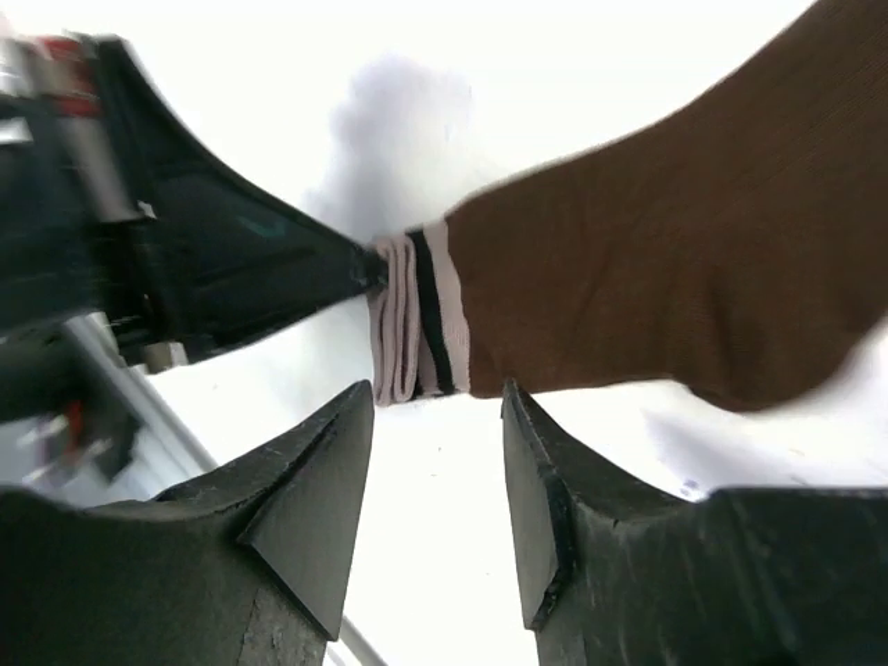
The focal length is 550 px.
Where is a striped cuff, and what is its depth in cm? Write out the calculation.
Position in the image: (418, 319)
Opposite edges: (413, 231), (423, 397)
Size in pixels = √((423 − 413)² + (397 − 231)²) = 166 px
True size ≈ 7.1 cm
Depth = focal length × true size / size in pixels = 550 × 7.1 / 166 = 23.5 cm
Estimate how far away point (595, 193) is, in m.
0.191
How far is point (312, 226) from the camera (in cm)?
20.4
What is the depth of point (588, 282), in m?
0.195
